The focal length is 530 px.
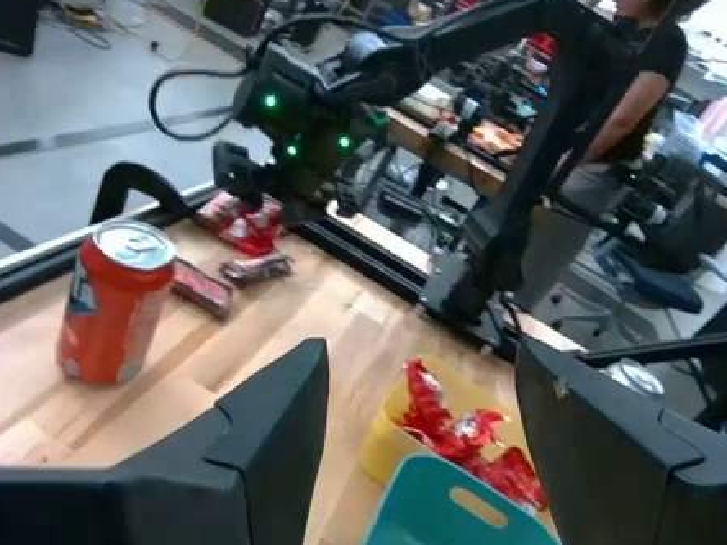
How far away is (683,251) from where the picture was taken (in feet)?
9.930

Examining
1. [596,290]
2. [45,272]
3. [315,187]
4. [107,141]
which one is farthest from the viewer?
[596,290]

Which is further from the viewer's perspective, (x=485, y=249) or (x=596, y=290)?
(x=596, y=290)

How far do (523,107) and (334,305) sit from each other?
1424 mm

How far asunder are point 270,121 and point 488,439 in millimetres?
351

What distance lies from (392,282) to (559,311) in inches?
108.77

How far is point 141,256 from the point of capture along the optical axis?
0.376m

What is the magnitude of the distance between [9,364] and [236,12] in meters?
5.566

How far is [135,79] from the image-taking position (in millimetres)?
3379

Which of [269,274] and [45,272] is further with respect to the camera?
[269,274]

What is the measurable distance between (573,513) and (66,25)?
4.382m

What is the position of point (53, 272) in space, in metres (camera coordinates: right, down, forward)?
(-0.282, 0.000, 0.488)

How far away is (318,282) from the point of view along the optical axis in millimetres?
688

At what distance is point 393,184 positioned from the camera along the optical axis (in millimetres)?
3067

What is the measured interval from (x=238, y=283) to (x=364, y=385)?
0.185 metres

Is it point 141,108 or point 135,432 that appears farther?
point 141,108

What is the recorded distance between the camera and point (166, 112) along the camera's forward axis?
3188 millimetres

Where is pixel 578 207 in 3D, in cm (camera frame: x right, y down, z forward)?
(74.0, -22.5, 179.6)

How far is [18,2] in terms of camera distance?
280.1 centimetres

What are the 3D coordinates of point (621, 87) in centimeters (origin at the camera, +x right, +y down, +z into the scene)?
(28.0, -20.1, 56.4)

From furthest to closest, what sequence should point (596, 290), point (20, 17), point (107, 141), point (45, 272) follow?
point (596, 290) → point (20, 17) → point (107, 141) → point (45, 272)

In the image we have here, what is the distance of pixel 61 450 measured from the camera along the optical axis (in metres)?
0.367

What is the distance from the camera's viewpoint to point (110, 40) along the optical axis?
3.755 metres
